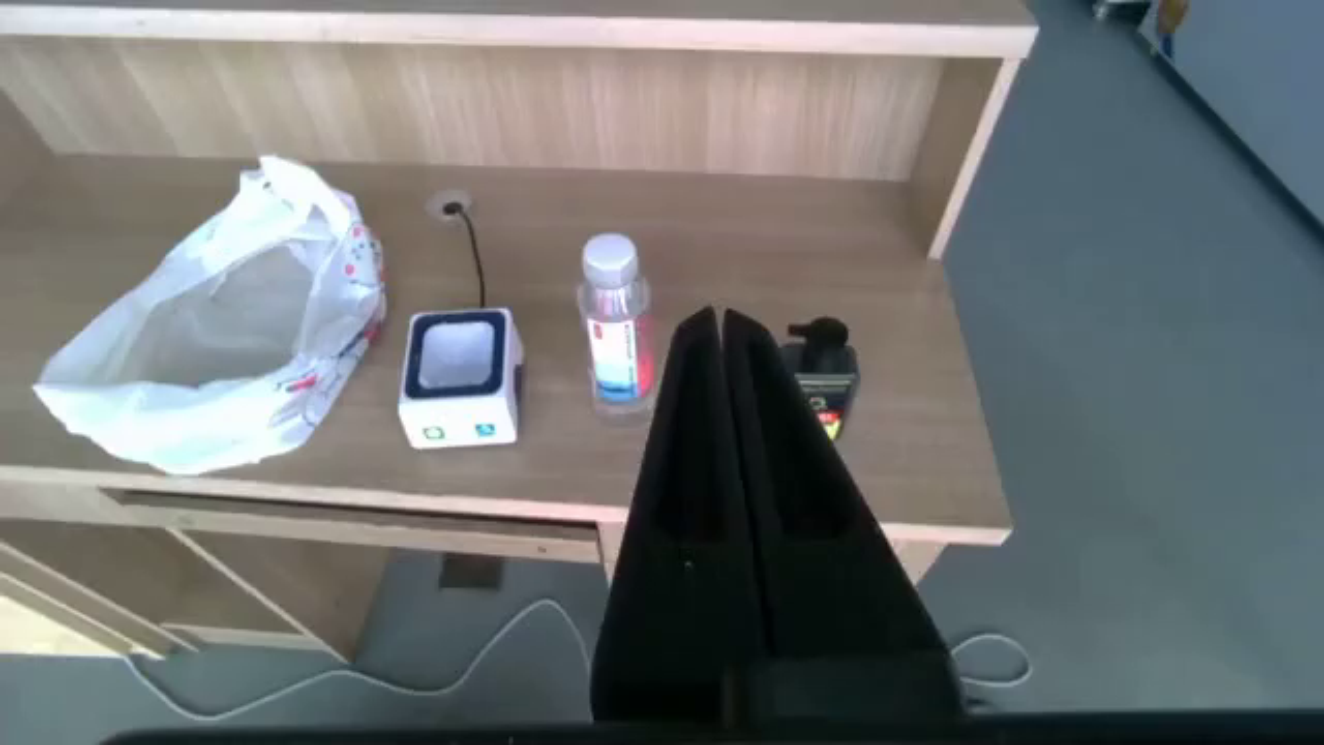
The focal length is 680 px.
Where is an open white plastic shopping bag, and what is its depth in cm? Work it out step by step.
Location: (207, 342)
Endpoints: (118, 456), (363, 222)
Size in the image = sqrt((363 - 118)^2 + (456 - 222)^2) = 339 px
True size: about 30.7 cm
Distance from the camera = focal length * true size / size in the image = 680 * 30.7 / 339 = 61.6 cm
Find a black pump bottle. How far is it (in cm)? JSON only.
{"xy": [830, 388], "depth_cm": 55.6}
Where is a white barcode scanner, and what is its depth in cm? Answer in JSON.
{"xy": [460, 379], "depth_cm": 58.9}
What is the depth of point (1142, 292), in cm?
180.4
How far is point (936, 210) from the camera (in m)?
0.74
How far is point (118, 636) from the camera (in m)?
1.04
